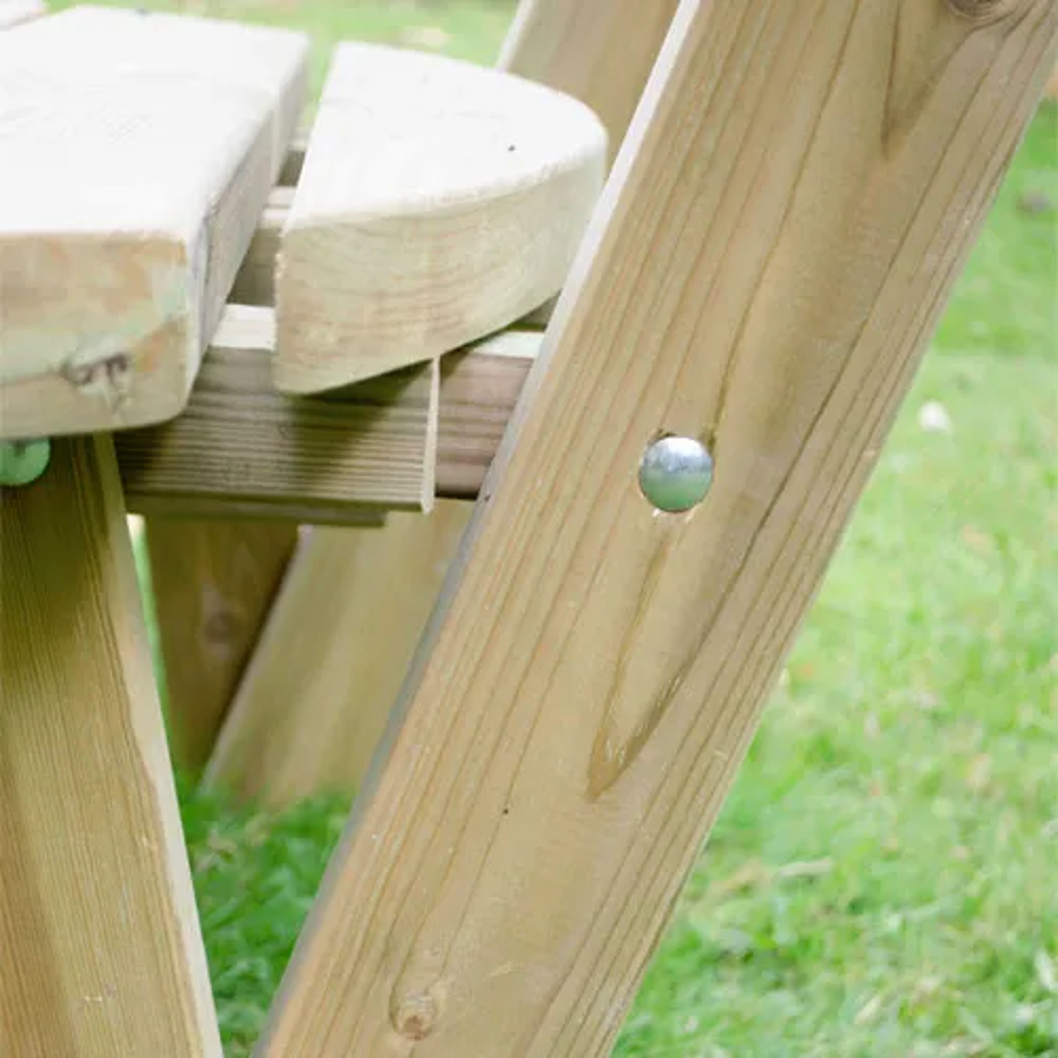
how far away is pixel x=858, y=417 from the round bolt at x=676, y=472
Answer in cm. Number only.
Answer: 5.7
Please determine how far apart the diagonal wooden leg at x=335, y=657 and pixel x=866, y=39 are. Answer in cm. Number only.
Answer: 64.0
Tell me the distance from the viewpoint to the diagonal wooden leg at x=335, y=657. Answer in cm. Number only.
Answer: 125.4
